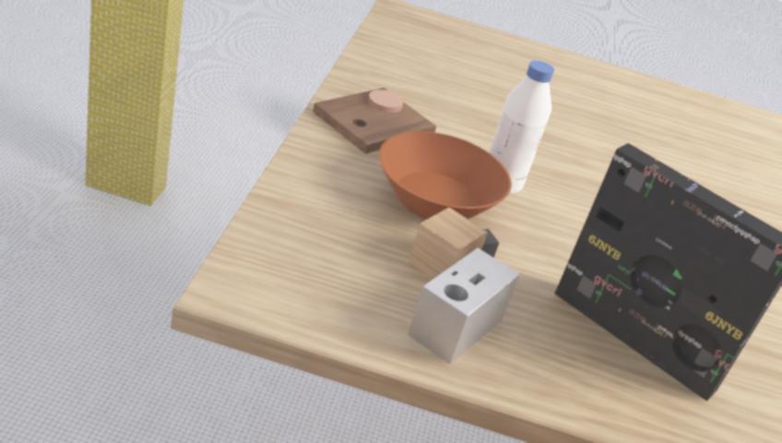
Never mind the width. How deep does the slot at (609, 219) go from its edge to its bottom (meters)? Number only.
0.014
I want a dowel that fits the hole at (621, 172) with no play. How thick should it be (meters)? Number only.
0.008
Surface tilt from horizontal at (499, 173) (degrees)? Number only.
58
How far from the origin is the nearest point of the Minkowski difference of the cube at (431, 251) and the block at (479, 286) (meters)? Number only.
0.016
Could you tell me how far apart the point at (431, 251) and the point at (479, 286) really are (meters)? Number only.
0.097
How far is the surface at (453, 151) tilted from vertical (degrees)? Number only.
34
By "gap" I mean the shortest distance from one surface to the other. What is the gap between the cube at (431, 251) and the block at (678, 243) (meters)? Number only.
0.088
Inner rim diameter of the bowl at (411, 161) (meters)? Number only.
0.149
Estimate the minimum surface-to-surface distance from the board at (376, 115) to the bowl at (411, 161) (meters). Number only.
0.044
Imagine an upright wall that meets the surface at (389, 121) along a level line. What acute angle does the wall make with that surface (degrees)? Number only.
90
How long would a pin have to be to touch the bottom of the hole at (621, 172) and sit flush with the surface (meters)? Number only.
0.009
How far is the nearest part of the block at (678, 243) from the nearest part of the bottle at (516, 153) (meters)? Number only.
0.172
